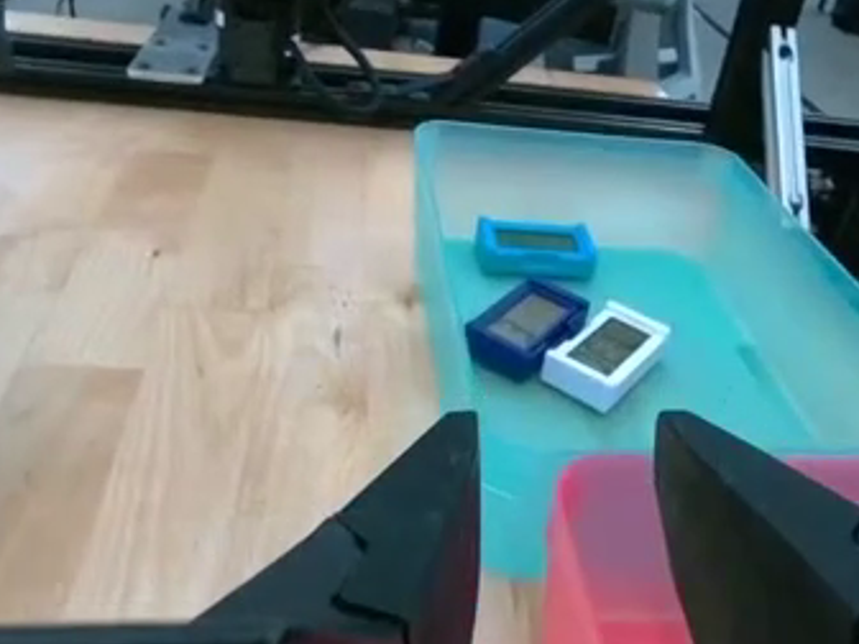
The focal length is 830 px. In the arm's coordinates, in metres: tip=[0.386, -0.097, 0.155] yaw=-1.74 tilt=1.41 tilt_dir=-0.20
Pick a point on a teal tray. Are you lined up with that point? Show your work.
Teal tray: pixel (791, 361)
Spot straight below the gripper: below the picture
Offset right in the picture ≈ 0.158 m
Offset up in the picture ≈ 0.245 m
Picture right, in the arm's axes = (cos(yaw), sin(yaw)) = (cos(-1.74), sin(-1.74)) = (-0.168, -0.986)
Picture up, in the arm's axes = (-sin(yaw), cos(yaw)) = (0.986, -0.168)
Move = offset right × picture right + offset up × picture up = 0.158 × (-0.168, -0.986) + 0.245 × (0.986, -0.168) = (0.215, -0.197) m
Goal = tip + move = (0.386, -0.097) + (0.215, -0.197) = (0.601, -0.294) m
Length of the move = √(0.215² + (-0.197)²) = 0.292 m
Lined up (within 0.02 m)? 0.292 ≥ 0.02, so no
